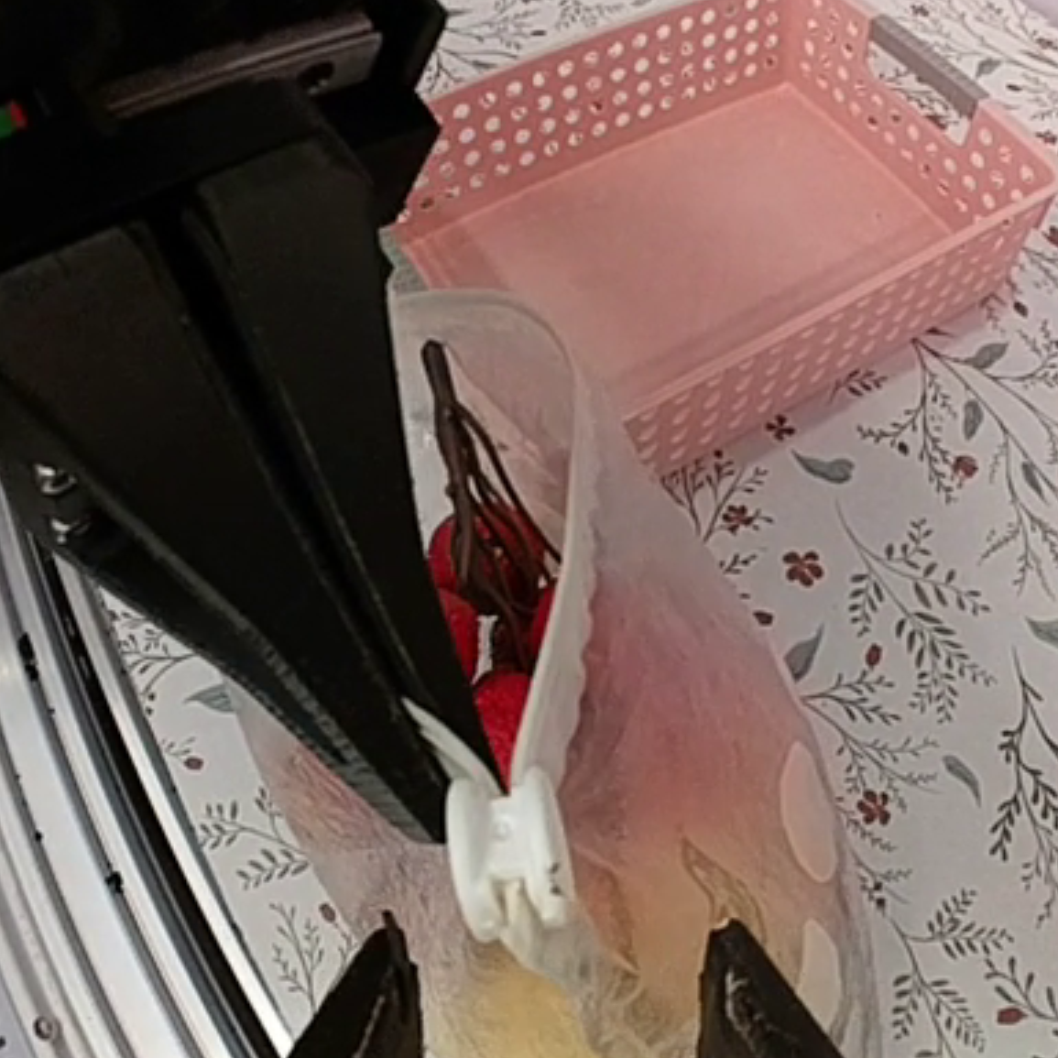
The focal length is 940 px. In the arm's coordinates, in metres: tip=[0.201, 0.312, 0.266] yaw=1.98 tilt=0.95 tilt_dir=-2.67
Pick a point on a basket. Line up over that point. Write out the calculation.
Basket: at (732, 212)
Where the gripper would land: (625, 961)
Gap right in the picture ≈ 0.079 m
Gap up in the picture ≈ 0.355 m
Picture right, in the arm's axes = (cos(yaw), sin(yaw)) = (cos(1.98), sin(1.98)) = (-0.398, 0.917)
Picture up, in the arm's axes = (-sin(yaw), cos(yaw)) = (-0.917, -0.398)
Move = gap right · picture right + gap up · picture up = 0.079 · (-0.398, 0.917) + 0.355 · (-0.917, -0.398) = (-0.357, -0.069) m
Target = tip + move = (0.201, 0.312) + (-0.357, -0.069) = (-0.156, 0.243) m
Length of the move = √((-0.357)² + (-0.069)²) = 0.364 m
Lined up to begin with (within 0.02 m)? 0.364 ≥ 0.02, so no
